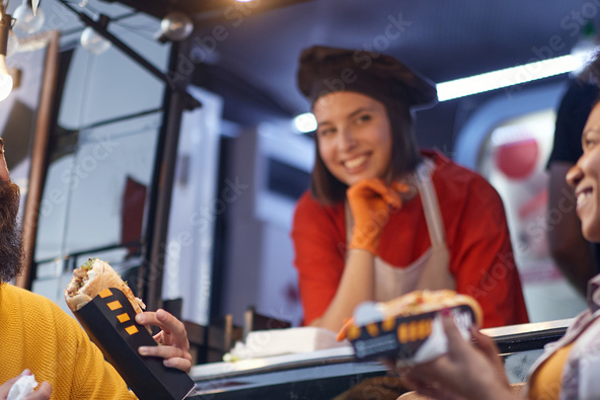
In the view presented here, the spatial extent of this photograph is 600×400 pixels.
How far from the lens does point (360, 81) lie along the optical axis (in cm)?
477

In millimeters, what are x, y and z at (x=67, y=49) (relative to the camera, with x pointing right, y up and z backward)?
(-1299, 842, -5236)

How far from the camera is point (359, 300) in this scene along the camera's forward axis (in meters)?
4.38

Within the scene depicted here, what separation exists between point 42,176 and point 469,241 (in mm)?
2269

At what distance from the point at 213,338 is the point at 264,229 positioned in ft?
8.33

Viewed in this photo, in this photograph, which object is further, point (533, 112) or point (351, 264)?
point (533, 112)

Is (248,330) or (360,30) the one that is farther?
(360,30)

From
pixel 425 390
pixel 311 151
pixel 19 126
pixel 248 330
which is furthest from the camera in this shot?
pixel 311 151

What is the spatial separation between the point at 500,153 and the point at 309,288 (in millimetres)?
2655

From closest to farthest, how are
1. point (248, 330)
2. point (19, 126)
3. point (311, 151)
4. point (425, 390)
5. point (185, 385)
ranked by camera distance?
1. point (425, 390)
2. point (185, 385)
3. point (248, 330)
4. point (19, 126)
5. point (311, 151)

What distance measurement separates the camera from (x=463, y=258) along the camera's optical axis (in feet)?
14.7

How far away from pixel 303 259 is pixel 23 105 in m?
1.74

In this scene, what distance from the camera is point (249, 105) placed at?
676 cm

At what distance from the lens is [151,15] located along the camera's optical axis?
4663 mm

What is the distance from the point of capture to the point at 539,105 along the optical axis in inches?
265

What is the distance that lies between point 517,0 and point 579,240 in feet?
5.12

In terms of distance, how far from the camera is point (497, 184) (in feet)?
23.0

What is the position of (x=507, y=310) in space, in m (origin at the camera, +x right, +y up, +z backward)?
(0.92, -0.49, -4.16)

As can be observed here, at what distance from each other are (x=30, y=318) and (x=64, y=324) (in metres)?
0.12

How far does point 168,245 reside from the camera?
17.5 ft

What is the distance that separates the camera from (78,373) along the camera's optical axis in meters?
2.63

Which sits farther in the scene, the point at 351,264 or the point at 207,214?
the point at 207,214

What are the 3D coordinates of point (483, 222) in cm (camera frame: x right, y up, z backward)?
(89, -11, -453)
